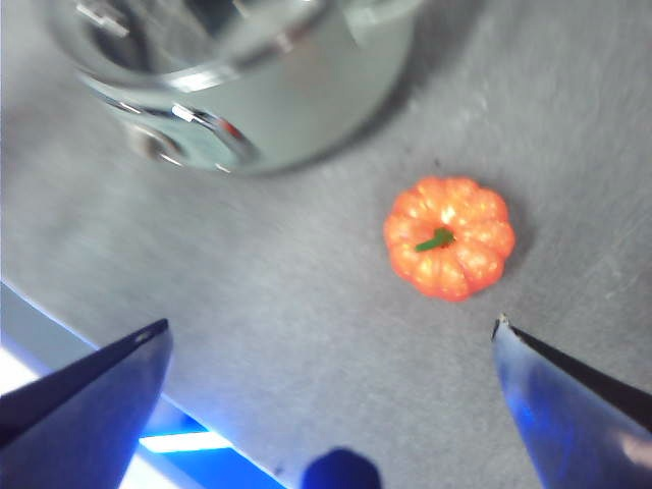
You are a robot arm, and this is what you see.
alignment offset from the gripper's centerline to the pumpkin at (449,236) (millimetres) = right by 71, down by 26
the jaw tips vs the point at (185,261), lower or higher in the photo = lower
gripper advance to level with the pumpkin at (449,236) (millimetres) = 148
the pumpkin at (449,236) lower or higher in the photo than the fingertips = higher
